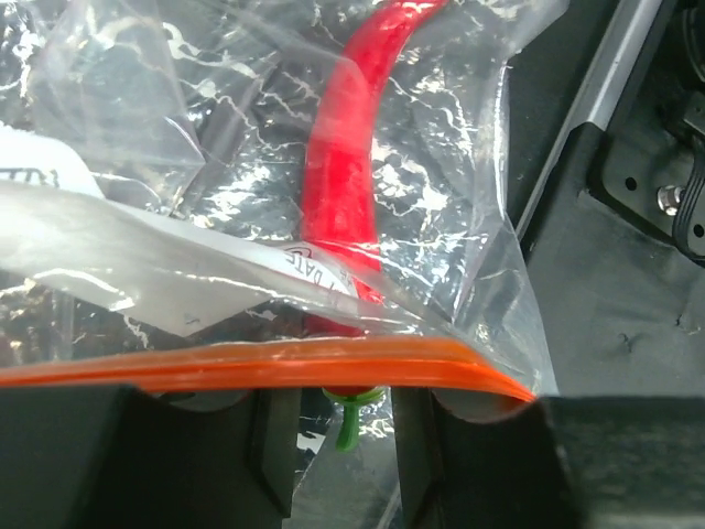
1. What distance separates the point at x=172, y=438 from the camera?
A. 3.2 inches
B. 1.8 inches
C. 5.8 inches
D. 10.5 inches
B
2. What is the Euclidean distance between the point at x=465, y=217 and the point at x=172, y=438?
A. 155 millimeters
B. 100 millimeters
A
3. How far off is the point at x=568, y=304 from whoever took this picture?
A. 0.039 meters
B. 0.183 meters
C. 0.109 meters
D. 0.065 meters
B
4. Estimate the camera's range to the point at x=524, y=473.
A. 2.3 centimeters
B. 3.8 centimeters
B
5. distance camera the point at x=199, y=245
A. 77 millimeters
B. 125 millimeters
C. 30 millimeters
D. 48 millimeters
B
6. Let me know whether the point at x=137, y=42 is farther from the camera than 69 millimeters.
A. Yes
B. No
A
